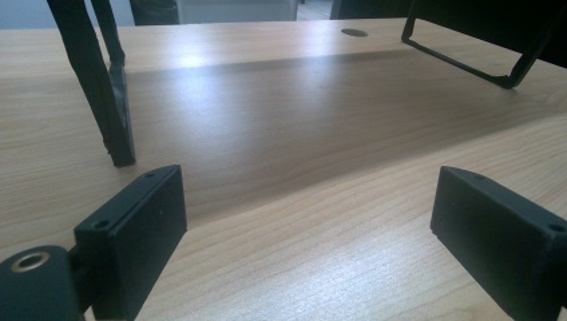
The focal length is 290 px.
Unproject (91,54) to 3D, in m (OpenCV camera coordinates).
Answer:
(-0.099, -0.055, 0.148)

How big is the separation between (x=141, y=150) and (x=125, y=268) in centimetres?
19.3

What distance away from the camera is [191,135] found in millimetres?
256

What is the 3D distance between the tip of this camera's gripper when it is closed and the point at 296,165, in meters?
0.121

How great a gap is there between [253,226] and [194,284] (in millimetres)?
48

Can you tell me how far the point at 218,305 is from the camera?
144 mm

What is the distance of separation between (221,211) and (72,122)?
0.177m

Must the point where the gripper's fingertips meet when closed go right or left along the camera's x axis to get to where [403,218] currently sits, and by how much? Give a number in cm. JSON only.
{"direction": "right", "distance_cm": 7.3}

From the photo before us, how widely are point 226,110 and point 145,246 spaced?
0.238m

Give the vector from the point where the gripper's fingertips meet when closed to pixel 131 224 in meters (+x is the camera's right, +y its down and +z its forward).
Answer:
(-0.044, 0.007, -0.048)

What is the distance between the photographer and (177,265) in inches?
6.23

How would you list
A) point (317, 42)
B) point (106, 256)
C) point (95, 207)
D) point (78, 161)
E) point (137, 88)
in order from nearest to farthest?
point (106, 256)
point (95, 207)
point (78, 161)
point (137, 88)
point (317, 42)

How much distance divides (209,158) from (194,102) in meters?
0.098

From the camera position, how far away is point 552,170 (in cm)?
25.9

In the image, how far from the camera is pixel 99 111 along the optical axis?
0.167 m

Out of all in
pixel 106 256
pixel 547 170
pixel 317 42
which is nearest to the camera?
pixel 106 256

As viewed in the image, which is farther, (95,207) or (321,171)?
(321,171)

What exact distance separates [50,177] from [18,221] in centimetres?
3.9

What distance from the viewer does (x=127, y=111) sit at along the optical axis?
27.2cm

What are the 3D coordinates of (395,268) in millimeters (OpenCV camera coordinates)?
(65, 62, 168)

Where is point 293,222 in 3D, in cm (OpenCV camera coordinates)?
(0.6, 4.0, 18.9)

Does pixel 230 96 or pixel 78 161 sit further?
pixel 230 96

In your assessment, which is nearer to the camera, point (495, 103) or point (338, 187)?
point (338, 187)

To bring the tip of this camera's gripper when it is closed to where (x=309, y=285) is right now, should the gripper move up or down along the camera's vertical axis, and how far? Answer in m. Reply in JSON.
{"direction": "down", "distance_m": 0.059}

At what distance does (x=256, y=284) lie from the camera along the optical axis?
0.505ft

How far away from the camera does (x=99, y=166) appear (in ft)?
0.708

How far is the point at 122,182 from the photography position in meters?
0.205
